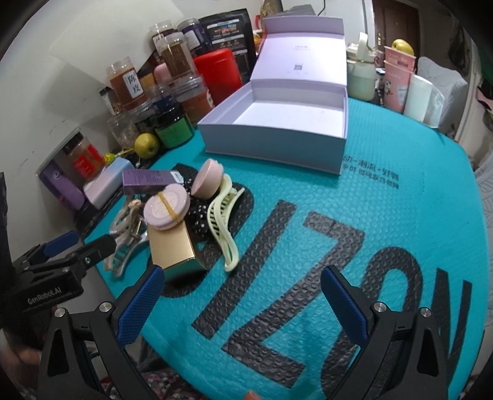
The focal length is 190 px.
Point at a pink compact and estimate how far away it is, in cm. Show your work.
Position in the image: (209, 177)
Edge pixels: (199, 198), (217, 161)
Size in the image = sqrt((217 - 199)^2 + (198 - 161)^2) = 41 px
Real size ≈ 4.7 cm
Distance = focal length * real size / size in the image = 190 * 4.7 / 41 = 21.8 cm
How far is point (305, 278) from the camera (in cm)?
16.6
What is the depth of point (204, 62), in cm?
31.6
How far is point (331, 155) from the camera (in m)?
0.216
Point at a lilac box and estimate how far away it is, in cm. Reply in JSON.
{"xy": [288, 115], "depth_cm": 34.2}
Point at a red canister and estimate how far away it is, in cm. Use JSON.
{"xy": [218, 67], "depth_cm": 32.8}
